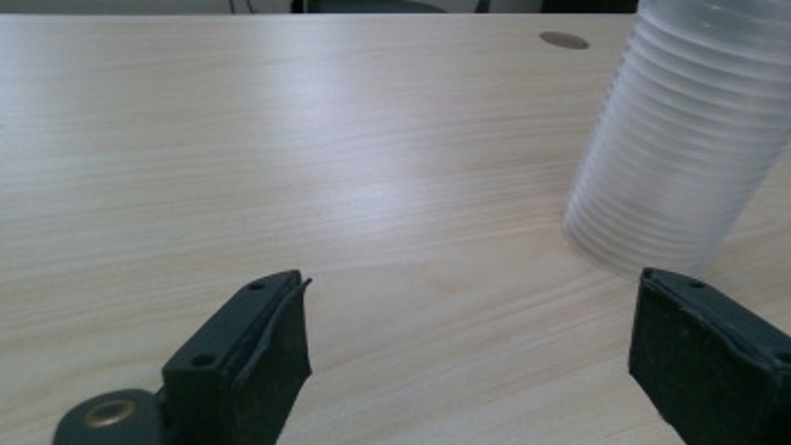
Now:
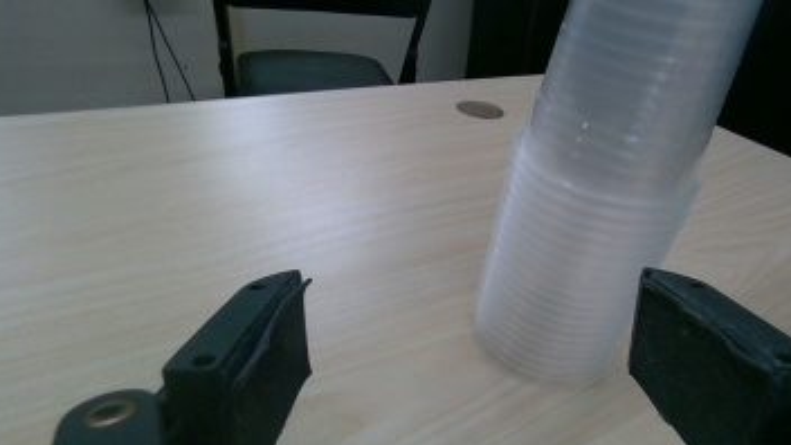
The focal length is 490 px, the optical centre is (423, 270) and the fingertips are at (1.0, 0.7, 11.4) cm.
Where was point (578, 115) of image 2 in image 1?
out of view
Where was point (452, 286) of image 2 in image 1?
[540, 187]
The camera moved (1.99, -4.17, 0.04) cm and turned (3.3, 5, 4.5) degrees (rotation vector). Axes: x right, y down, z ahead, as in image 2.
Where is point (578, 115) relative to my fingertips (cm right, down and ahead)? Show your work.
Match in image 1: out of view, so can't triangulate
Depth by eye ≈ 15.8 cm
Right of the camera = (x - centre x) * depth / focal length = (578 - 423) * 15.8 / 490 = 5.0 cm
Down from the camera = (y - centre y) * depth / focal length = (115 - 270) * 15.8 / 490 = -5.0 cm
Offset = (right, down, depth) - fingertips = (5.0, -5.0, 15.8) - (1.0, 0.7, 11.4) = (4.0, -5.7, 4.4) cm
Between the fingers? no
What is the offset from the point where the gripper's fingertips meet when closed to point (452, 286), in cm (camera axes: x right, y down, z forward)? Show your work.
Match in image 1: (540, 187)
Lens distortion: small
With the camera's turn undone = (540, 187) rotated by (-3.3, -5, -4.5) degrees = (489, 210)
Parallax in y = 210 - 286 = -76 px
Pixels from centre = 210 - 270 = -60 px
Depth = (focal length * move down - pixels from centre * move ahead) / parallax = (490 * (-4.17) - (-60) * 0.04) / (-76) = (-2043.3 - (-2.4)) / (-76) = -2040.9 / (-76) = 26.9 cm
Right of the camera = (x - centre x) * depth / focal length = (452 - 423) * 26.9 / 490 = 1.6 cm
Down from the camera = (y - centre y) * depth / focal length = (286 - 270) * 26.9 / 490 = 0.9 cm
Offset = (right, down, depth) - fingertips = (1.6, 0.9, 26.9) - (1.0, 0.7, 11.4) = (0.6, 0.2, 15.5) cm
Between the fingers? no
